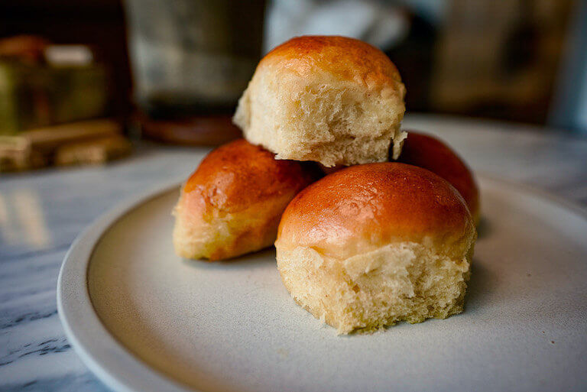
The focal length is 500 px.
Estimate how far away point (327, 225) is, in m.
0.163
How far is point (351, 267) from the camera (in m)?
0.157
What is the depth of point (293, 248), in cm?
17.0
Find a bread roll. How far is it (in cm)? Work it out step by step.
Pixel: (376, 247)
Endpoints: (277, 253), (474, 241)
Apparent size = √((474 - 277)² + (253 - 241)²) = 197 px
Actual size ≈ 6.5 cm
Distance from the camera = focal length · actual size / apparent size = 500 · 6.5 / 197 = 16.5 cm
